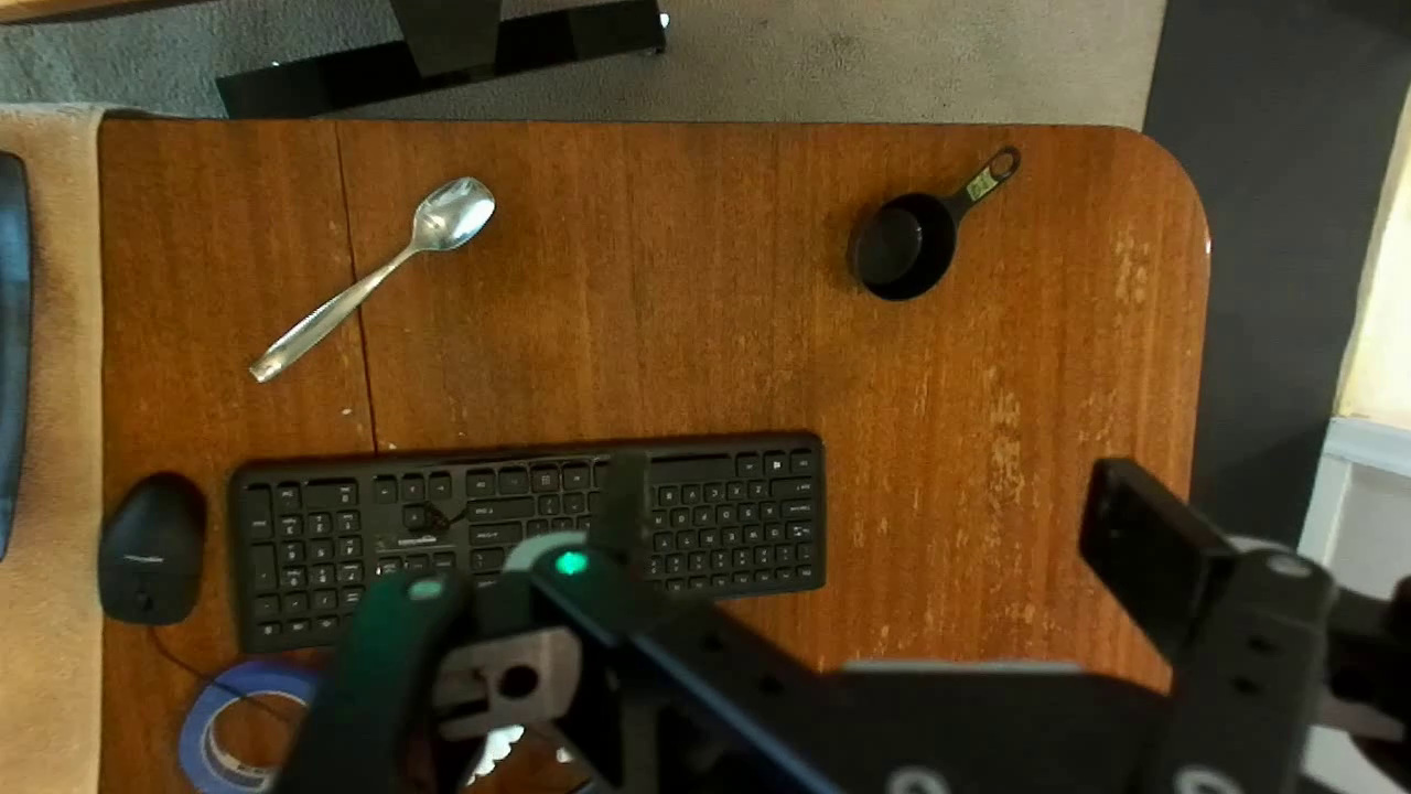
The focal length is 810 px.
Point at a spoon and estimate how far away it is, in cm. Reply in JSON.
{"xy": [386, 270], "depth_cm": 57.1}
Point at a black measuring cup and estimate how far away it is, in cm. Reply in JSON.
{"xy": [903, 248], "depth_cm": 67.5}
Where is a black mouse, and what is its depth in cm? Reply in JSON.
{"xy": [152, 547], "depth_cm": 54.2}
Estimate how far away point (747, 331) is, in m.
0.658
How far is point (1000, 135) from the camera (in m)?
0.681
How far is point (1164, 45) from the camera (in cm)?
151.4
